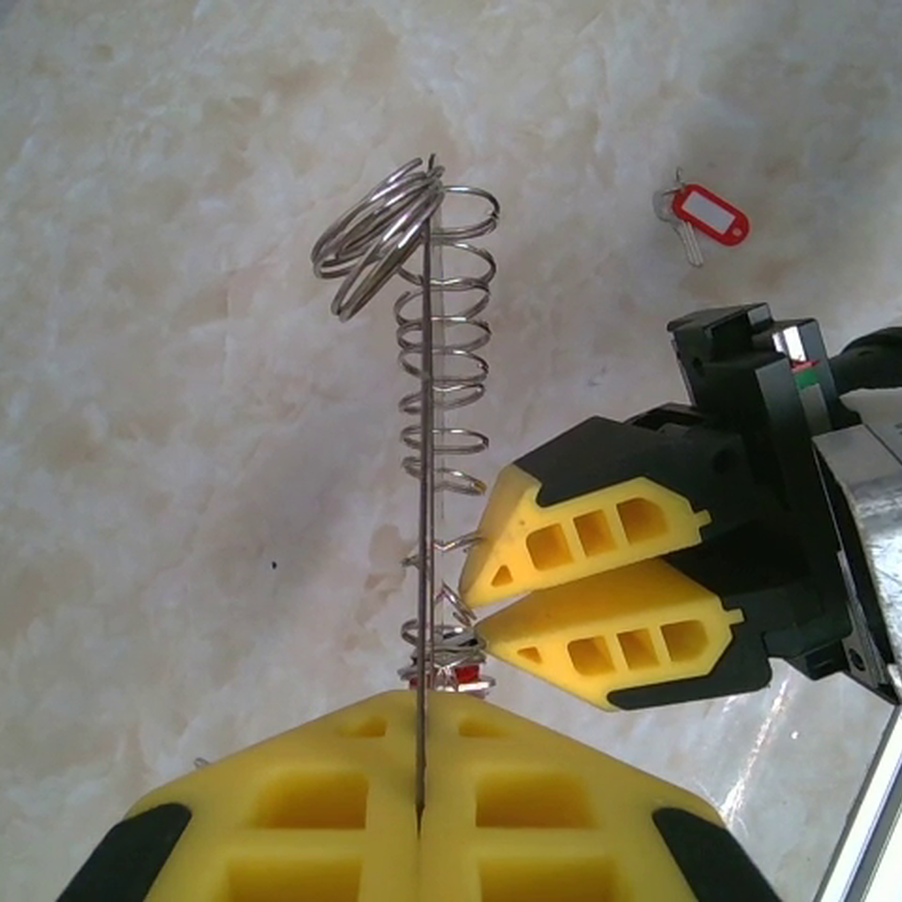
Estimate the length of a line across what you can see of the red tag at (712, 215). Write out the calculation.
Physical size: about 4.8 cm
Opposite edges: (676, 193), (744, 235)
Size in the image = sqrt((744 - 676)^2 + (235 - 193)^2) = 80 px
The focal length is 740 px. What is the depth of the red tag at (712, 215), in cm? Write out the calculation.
Depth = focal length * physical size / size in the image = 740 * 4.8 / 80 = 44.4 cm
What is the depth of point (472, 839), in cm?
6.0
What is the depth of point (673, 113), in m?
0.459
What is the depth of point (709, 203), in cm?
44.2
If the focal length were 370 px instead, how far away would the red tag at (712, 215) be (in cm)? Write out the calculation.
Depth = focal length * physical size / size in the image = 370 * 4.8 / 80 = 22.2 cm
